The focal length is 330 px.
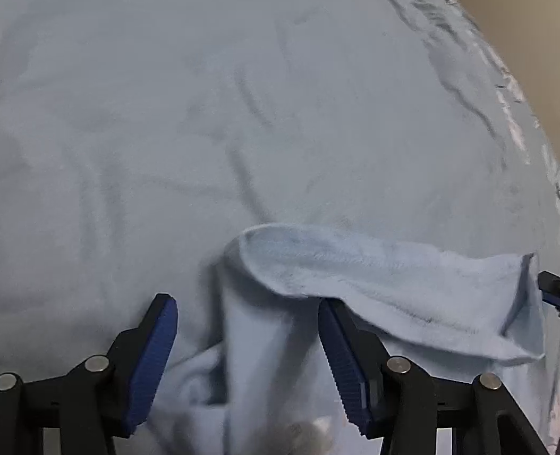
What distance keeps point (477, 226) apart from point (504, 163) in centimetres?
12.7

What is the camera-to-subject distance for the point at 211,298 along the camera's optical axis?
13.3 centimetres

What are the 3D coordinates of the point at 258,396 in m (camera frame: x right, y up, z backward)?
(-0.007, -0.066, -0.115)

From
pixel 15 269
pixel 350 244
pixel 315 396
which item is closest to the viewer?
pixel 15 269

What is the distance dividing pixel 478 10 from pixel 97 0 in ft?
7.58

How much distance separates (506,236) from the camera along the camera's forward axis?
26.1 cm

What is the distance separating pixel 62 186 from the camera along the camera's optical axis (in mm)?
114

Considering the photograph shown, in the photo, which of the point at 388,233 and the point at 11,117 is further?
the point at 388,233

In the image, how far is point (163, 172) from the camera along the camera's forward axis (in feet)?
0.46

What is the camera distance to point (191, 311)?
0.417 feet

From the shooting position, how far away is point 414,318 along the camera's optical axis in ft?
0.51

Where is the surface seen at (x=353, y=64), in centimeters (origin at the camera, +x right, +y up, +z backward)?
(6.8, 14.1, -25.7)

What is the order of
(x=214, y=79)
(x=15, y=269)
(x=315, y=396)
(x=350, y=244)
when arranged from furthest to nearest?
(x=214, y=79) → (x=350, y=244) → (x=315, y=396) → (x=15, y=269)

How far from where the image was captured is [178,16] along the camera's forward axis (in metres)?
0.18

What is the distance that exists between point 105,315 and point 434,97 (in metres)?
0.35

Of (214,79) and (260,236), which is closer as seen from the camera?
(260,236)

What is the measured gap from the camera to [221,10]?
0.21 m

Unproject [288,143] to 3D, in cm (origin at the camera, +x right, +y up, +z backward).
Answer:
(0.5, 4.6, -17.6)

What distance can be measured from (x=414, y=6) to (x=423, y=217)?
0.46m

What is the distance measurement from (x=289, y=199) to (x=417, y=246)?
7.6cm

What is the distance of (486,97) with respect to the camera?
0.33 meters

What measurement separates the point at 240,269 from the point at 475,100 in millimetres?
359

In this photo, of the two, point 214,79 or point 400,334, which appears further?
point 214,79
